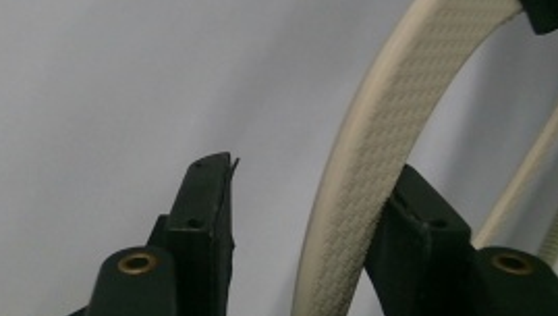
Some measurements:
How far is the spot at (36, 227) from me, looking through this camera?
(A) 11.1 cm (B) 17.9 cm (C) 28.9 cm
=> (B) 17.9 cm
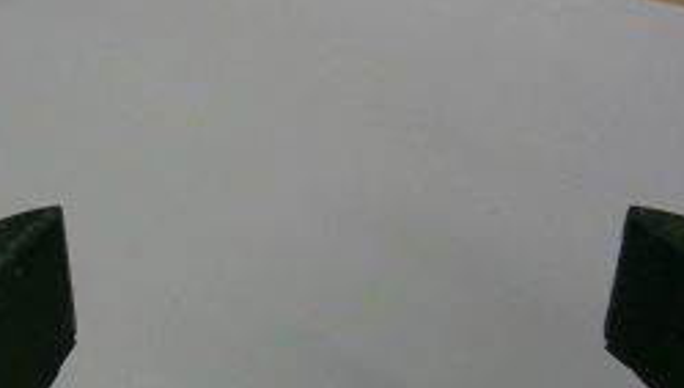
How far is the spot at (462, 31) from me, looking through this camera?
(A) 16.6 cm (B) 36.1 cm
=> (B) 36.1 cm
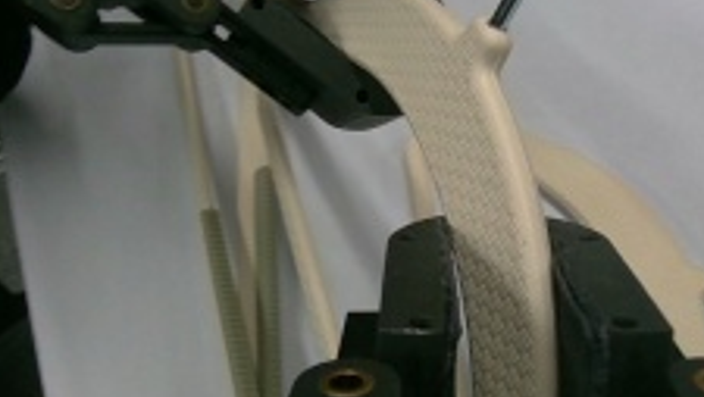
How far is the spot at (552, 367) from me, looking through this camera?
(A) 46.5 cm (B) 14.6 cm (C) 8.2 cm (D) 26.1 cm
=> (C) 8.2 cm
